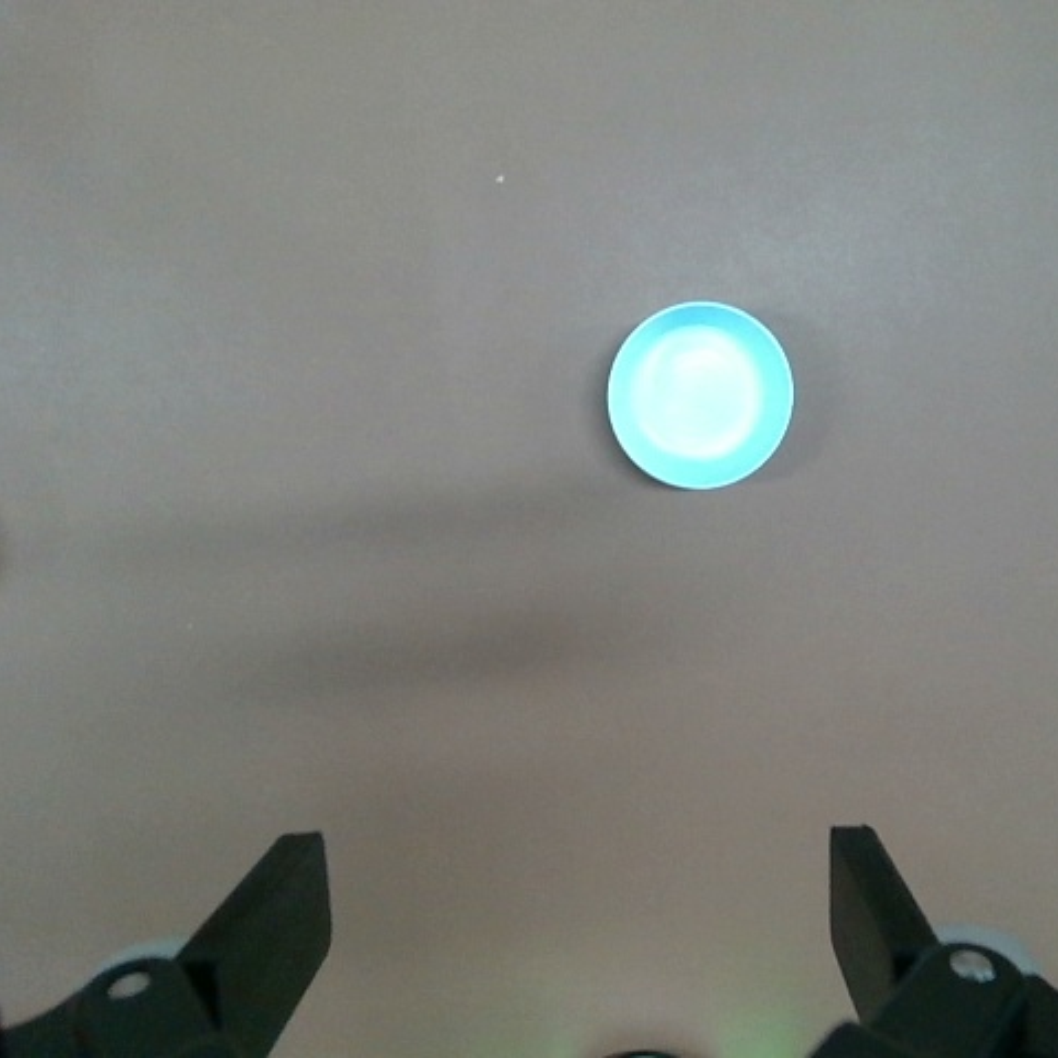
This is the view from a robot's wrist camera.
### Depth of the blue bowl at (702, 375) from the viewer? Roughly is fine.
591 millimeters

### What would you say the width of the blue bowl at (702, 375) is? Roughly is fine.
123 millimeters

